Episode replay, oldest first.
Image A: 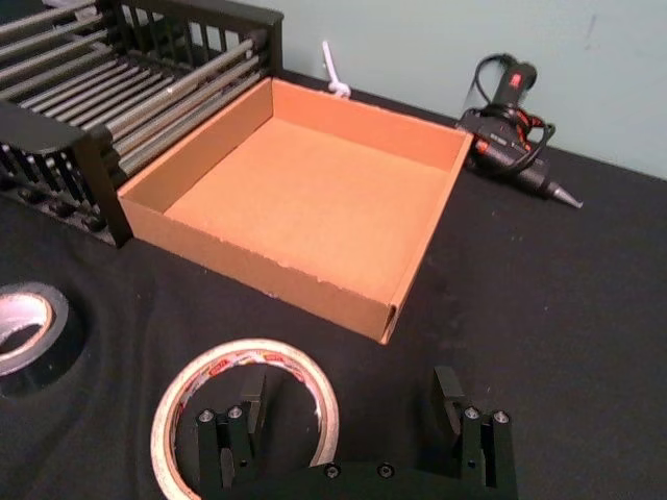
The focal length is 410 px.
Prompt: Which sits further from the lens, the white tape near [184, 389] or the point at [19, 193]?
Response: The point at [19, 193].

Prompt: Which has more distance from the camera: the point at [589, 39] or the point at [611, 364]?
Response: The point at [589, 39].

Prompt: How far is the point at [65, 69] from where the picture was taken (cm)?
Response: 41.3 centimetres.

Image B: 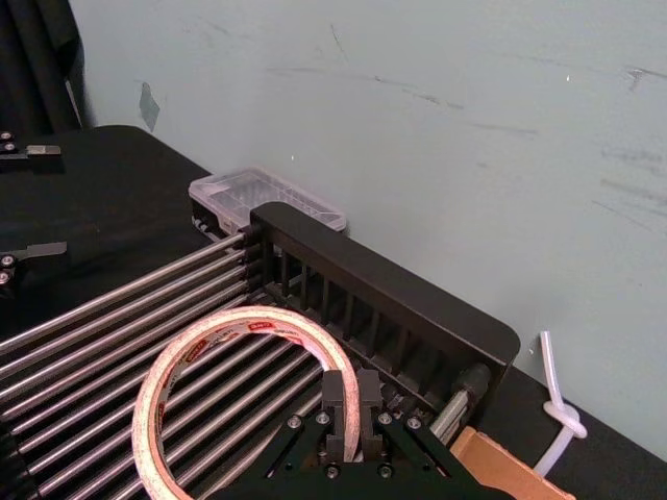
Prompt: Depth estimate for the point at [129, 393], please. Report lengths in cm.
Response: 27.5 centimetres.

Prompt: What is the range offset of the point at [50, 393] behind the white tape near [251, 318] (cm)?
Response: 5.2 centimetres.

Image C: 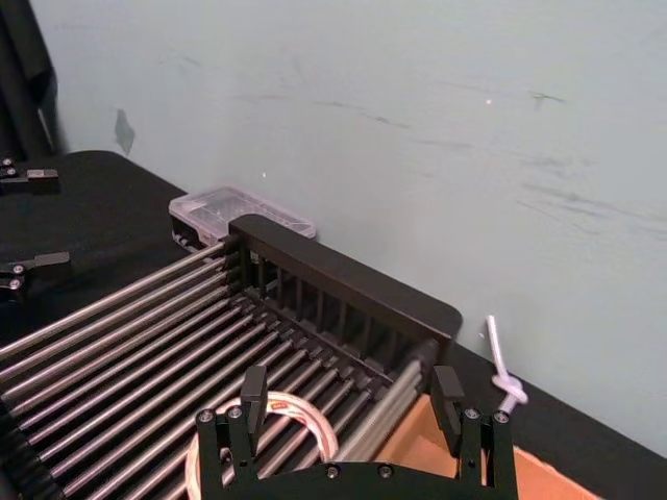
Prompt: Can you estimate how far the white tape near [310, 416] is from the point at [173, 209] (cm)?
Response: 29.8 centimetres.

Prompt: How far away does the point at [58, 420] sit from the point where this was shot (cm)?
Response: 27.1 centimetres.

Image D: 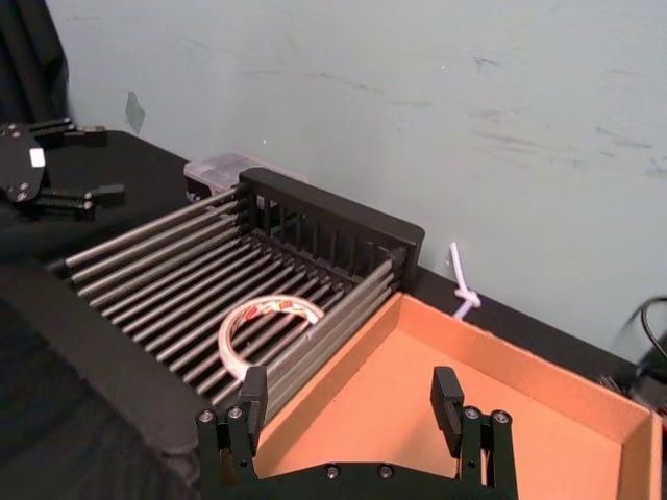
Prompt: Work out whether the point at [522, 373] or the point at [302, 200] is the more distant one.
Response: The point at [302, 200].

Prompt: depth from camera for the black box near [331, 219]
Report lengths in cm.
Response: 39.3 centimetres.

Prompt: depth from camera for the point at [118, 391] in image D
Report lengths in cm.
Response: 21.0 centimetres.

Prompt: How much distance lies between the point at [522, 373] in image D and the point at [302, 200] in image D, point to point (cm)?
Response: 24.8 centimetres.

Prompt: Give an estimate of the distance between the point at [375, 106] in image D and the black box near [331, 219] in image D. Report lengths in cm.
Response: 13.9 centimetres.

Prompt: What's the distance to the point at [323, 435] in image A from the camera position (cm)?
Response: 20.6 centimetres.

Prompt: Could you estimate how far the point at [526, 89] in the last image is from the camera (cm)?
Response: 33.9 centimetres.

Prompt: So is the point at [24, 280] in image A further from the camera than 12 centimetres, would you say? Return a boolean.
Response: True

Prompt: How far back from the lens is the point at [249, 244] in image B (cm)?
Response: 32.9 centimetres.

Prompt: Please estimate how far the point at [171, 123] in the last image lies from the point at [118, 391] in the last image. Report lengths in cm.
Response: 59.6 centimetres.

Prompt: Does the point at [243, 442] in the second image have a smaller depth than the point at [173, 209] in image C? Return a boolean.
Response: True

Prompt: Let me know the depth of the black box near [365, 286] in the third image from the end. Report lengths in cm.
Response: 26.9 centimetres.

